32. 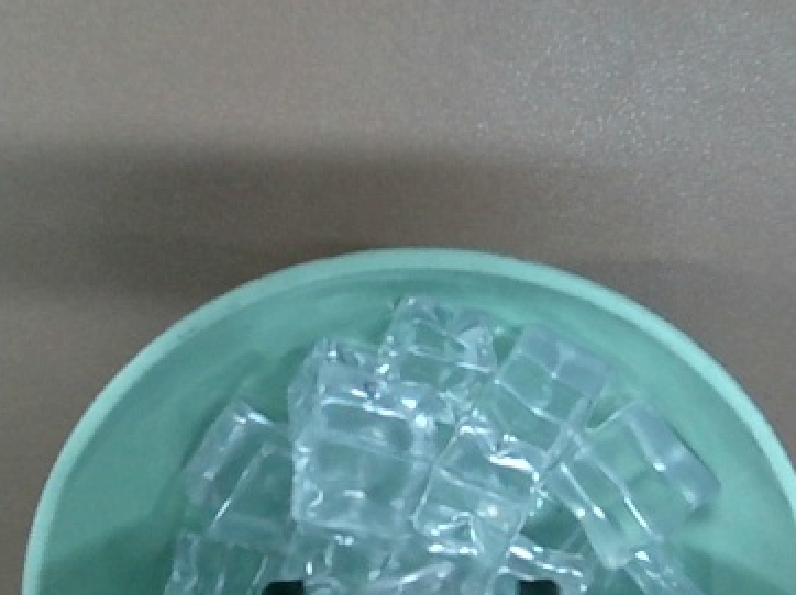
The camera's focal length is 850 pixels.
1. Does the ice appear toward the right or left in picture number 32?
Right
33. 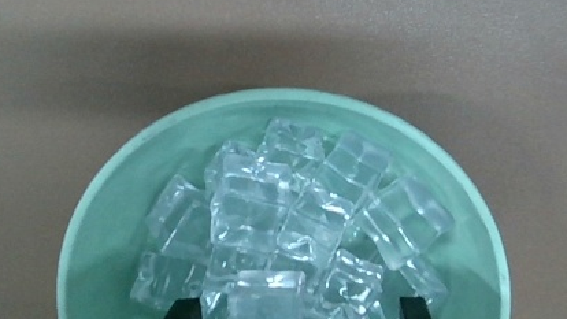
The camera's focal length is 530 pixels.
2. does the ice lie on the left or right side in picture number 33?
Right
